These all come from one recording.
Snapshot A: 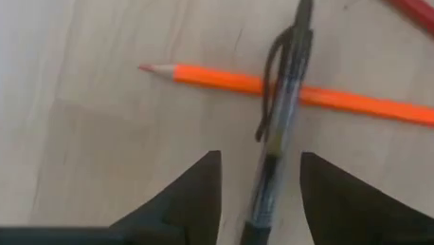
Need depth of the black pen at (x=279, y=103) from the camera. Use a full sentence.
The estimated depth of the black pen at (x=279, y=103) from the camera is 124 mm.
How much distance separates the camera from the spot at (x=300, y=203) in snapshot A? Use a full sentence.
Measured from the camera, the spot at (x=300, y=203) in snapshot A is 131 mm away.
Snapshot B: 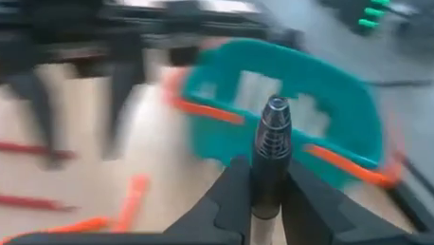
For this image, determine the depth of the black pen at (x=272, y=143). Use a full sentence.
The estimated depth of the black pen at (x=272, y=143) from the camera is 82 mm.
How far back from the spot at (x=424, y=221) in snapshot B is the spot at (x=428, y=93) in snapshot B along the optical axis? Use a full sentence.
The spot at (x=428, y=93) in snapshot B is more remote from the camera than the spot at (x=424, y=221) in snapshot B by 1955 mm.
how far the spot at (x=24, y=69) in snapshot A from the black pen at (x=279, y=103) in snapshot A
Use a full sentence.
Measured point to point, the spot at (x=24, y=69) in snapshot A and the black pen at (x=279, y=103) in snapshot A are 105 mm apart.
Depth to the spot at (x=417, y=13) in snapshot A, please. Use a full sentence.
The z-distance from the camera to the spot at (x=417, y=13) in snapshot A is 118 mm.
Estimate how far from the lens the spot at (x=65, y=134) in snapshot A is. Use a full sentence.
Seen from the camera, the spot at (x=65, y=134) in snapshot A lies at a depth of 132 mm.
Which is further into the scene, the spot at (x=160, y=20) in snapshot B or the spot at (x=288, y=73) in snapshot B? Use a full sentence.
Looking at the spot at (x=160, y=20) in snapshot B and the spot at (x=288, y=73) in snapshot B, the one further back is the spot at (x=288, y=73) in snapshot B.
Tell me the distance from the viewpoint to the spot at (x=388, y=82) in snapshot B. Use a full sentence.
The distance from the camera to the spot at (x=388, y=82) in snapshot B is 2297 mm.
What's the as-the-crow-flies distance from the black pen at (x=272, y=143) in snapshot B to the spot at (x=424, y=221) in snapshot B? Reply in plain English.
Straight-line distance, the black pen at (x=272, y=143) in snapshot B to the spot at (x=424, y=221) in snapshot B: 340 mm.
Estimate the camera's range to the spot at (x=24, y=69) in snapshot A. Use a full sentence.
The spot at (x=24, y=69) in snapshot A appears at a camera distance of 129 mm.
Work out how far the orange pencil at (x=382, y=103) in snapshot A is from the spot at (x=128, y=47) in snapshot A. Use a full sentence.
Taking depth into account, the orange pencil at (x=382, y=103) in snapshot A and the spot at (x=128, y=47) in snapshot A are 106 mm apart.
